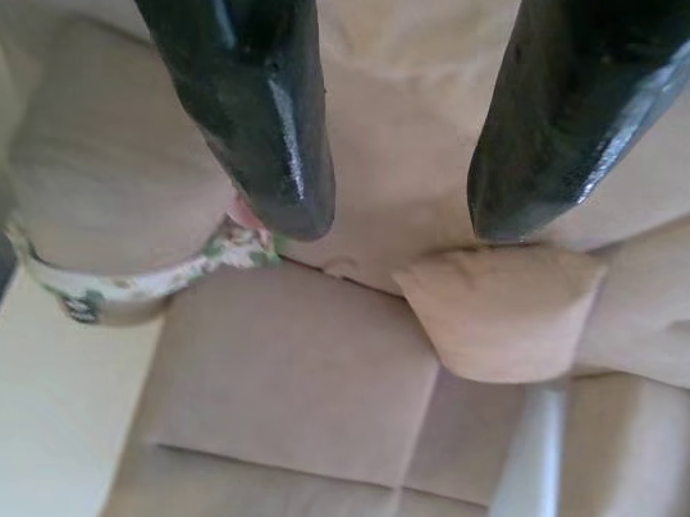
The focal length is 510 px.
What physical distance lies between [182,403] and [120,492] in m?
0.189

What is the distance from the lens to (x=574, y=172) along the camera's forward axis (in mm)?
68

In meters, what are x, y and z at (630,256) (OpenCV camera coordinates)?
(0.474, -0.003, 0.842)

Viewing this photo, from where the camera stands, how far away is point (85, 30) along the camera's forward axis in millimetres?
545

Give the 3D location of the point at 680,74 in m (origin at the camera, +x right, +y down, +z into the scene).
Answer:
(0.041, -0.022, 0.063)

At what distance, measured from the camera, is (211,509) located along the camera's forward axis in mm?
958

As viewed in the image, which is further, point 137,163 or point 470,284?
point 470,284

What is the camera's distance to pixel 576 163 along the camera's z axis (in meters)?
0.066

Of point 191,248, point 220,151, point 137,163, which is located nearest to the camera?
point 220,151

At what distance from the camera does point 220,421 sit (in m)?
0.970

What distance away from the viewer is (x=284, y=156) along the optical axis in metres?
0.067

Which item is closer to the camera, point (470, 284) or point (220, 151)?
point (220, 151)

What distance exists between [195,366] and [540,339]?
2.009 ft

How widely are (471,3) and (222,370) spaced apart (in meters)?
0.786

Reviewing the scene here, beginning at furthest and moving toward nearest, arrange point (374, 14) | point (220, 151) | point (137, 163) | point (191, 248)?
point (191, 248)
point (137, 163)
point (374, 14)
point (220, 151)

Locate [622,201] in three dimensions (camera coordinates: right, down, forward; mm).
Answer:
(398, -81, 729)

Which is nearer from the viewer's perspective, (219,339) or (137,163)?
(137,163)

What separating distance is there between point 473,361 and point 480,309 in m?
0.177

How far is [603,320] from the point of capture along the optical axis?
39.13 inches

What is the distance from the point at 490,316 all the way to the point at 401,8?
0.570 m

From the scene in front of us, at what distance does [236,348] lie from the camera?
969mm

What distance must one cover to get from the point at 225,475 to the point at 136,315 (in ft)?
1.149

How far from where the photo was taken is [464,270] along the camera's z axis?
2.677 feet
